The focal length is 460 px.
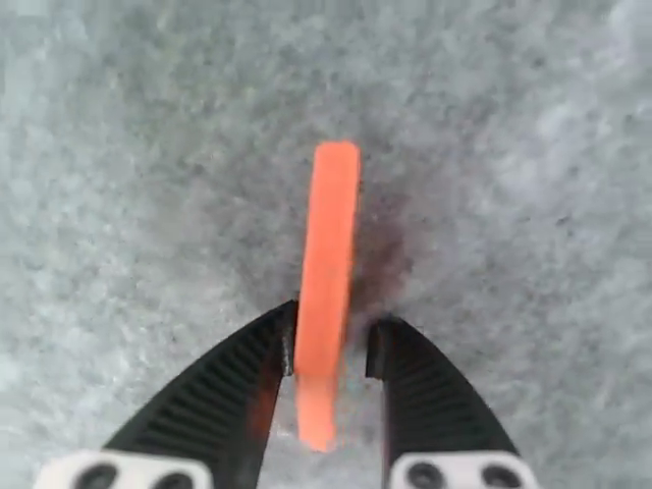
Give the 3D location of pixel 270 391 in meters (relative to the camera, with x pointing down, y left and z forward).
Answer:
(0.035, 0.011, 0.106)

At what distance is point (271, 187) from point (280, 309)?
0.03 meters

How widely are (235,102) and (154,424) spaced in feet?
0.23

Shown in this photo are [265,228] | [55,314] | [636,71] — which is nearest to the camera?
[636,71]

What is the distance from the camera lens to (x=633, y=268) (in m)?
0.10

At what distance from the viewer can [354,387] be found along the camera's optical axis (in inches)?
5.08

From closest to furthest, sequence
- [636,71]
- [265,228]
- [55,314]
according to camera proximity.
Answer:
[636,71] → [265,228] → [55,314]

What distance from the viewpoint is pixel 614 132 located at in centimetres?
9.6

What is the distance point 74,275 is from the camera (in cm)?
13.3

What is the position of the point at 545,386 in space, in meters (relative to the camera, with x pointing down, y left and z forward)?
(0.038, -0.057, 0.118)

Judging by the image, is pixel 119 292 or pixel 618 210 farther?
pixel 119 292

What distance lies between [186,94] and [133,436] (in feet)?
0.24

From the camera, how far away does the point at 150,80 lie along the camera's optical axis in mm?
109

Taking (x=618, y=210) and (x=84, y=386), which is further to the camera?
(x=84, y=386)

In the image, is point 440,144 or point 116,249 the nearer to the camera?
point 440,144

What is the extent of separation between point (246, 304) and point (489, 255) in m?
0.06

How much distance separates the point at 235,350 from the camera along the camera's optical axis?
10.4 centimetres

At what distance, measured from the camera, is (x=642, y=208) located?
0.327ft

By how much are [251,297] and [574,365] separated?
0.08m

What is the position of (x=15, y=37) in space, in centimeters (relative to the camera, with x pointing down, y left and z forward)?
(-4.9, 7.4, 11.2)

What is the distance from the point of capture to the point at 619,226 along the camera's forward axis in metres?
0.10

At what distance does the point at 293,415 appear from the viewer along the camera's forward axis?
137 millimetres

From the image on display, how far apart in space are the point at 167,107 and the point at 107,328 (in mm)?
69
